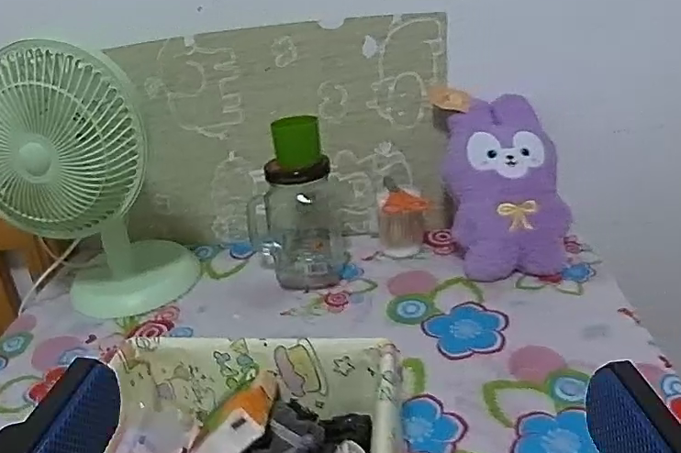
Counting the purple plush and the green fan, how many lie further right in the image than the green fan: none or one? one
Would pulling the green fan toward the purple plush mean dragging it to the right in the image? yes
